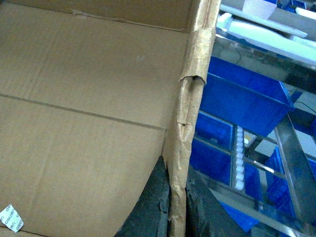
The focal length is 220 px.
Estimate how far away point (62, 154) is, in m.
0.259
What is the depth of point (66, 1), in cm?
31.1
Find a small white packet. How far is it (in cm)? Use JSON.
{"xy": [7, 217], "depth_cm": 24.3}
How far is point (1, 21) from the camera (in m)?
0.328
